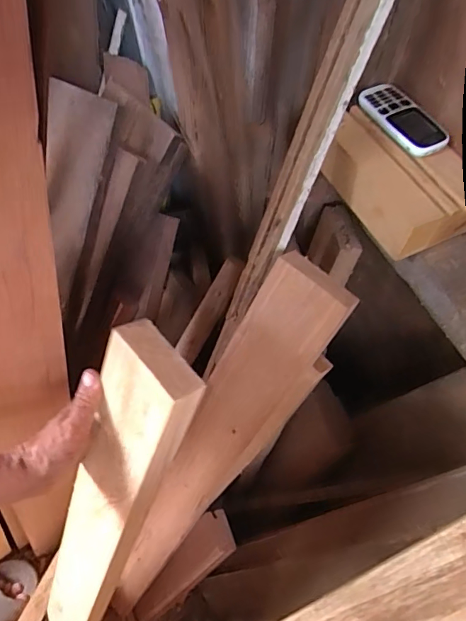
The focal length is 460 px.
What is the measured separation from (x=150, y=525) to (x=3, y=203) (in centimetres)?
60.2

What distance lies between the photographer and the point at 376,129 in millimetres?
497

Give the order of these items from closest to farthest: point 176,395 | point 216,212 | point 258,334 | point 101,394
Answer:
point 176,395, point 101,394, point 258,334, point 216,212

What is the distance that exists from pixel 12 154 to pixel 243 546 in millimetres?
744

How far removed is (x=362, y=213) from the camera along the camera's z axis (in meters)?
0.497

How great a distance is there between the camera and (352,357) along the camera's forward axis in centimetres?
74.4

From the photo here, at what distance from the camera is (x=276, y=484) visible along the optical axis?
2.629 ft

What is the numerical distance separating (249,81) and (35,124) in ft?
1.199

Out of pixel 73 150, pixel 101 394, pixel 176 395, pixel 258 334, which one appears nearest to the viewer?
pixel 176 395

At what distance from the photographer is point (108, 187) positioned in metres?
0.815

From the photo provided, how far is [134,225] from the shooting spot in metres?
0.888

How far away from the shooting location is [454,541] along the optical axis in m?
0.451

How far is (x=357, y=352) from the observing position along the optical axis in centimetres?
73.8

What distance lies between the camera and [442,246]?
500mm

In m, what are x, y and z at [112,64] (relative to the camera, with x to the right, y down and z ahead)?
(-0.245, -0.500, 0.937)

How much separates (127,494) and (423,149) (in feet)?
1.518

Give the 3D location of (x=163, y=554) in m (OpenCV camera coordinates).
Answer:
(-0.120, 0.420, 0.794)

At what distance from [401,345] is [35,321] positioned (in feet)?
1.666

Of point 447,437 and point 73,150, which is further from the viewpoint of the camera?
point 73,150

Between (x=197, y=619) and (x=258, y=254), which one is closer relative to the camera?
(x=258, y=254)

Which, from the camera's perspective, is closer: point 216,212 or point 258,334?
point 258,334

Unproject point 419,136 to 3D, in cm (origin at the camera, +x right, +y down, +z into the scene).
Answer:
(19.4, -18.1, 47.9)

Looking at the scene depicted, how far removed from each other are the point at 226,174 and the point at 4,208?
49.2cm
